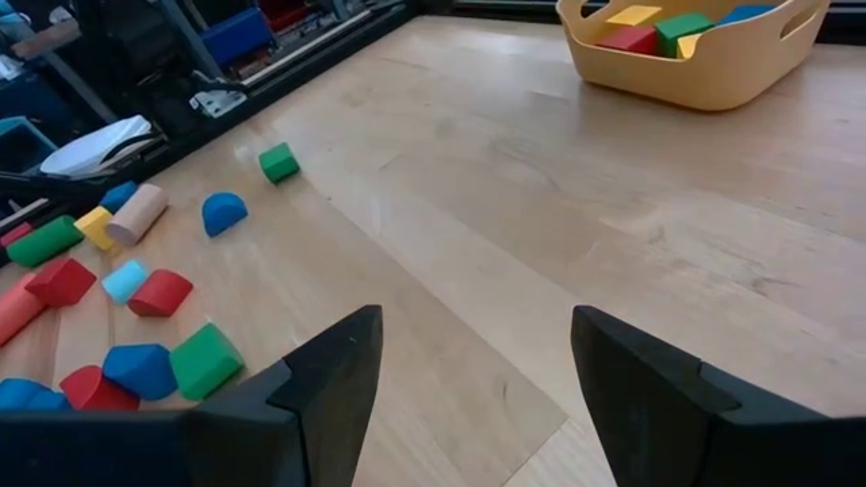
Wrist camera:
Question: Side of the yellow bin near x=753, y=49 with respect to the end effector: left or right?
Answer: right

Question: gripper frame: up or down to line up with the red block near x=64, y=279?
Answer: down

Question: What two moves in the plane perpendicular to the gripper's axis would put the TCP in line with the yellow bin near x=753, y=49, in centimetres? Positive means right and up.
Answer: 16.3, 7.2

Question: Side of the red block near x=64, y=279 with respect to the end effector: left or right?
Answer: left

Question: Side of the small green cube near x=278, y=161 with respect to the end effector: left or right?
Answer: left

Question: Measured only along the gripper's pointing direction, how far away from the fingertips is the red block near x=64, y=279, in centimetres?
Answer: 24.3

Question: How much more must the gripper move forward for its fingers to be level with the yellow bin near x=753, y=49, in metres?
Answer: 0.165

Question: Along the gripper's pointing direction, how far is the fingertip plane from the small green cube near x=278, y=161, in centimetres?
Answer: 30.6

